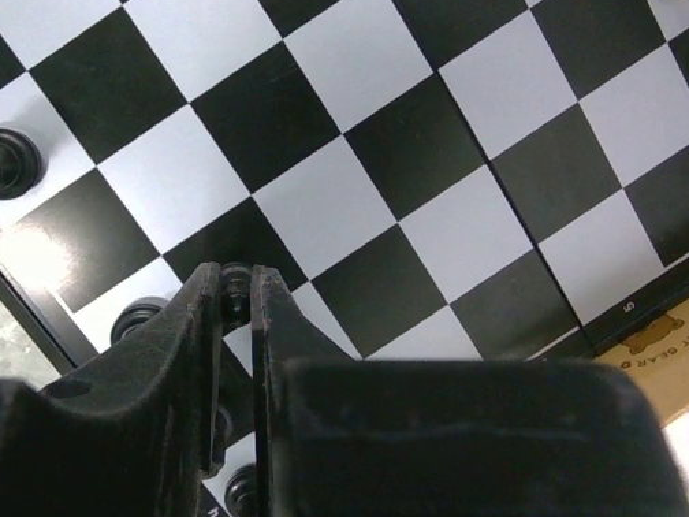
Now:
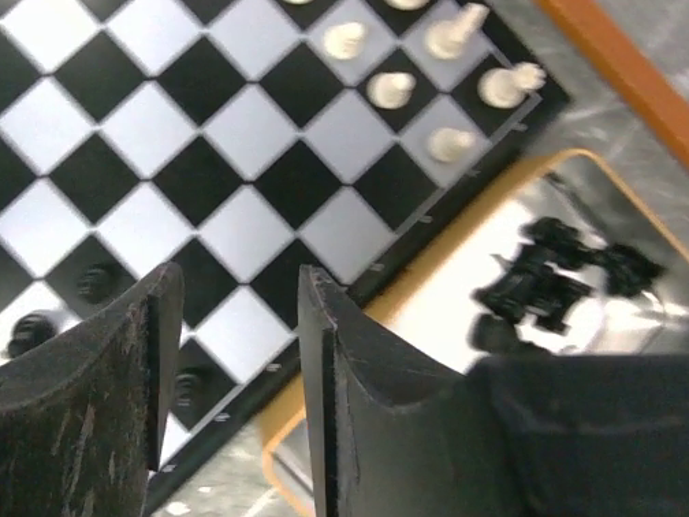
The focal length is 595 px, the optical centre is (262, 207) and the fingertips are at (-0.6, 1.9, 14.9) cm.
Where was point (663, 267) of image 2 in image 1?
out of view
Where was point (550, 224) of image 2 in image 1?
out of view
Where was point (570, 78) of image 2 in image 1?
out of view
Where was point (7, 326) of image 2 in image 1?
[110, 312]
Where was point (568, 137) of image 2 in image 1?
out of view
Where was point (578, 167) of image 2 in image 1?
out of view
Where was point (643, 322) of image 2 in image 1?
out of view
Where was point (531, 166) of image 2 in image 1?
out of view
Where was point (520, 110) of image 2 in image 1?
out of view
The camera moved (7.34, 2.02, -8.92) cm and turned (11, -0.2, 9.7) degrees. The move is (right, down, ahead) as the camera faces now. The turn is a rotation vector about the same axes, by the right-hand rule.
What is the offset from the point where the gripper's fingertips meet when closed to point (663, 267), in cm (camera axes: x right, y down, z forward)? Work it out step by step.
Match in image 1: out of view, so can't triangulate
Depth by eye ≈ 26.9 cm
Right of the camera ≈ 18.4 cm
Down from the camera ≈ 2.7 cm
From the fingertips = (right, down, depth) - fingertips = (18.4, 2.7, 26.9) - (-0.6, 1.9, 14.9) = (19.0, 0.8, 12.0) cm
Between the fingers? no
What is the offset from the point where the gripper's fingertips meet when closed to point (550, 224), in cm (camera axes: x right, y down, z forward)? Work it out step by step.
Match in image 1: out of view, so can't triangulate
Depth by eye ≈ 28.8 cm
Right of the camera = (x - centre x) * depth / focal length = (550 - 262) * 28.8 / 595 = 13.9 cm
Down from the camera = (y - centre y) * depth / focal length = (224 - 207) * 28.8 / 595 = 0.8 cm
From the fingertips = (right, down, depth) - fingertips = (13.9, 0.8, 28.8) - (-0.6, 1.9, 14.9) = (14.5, -1.1, 13.9) cm
Between the fingers? no
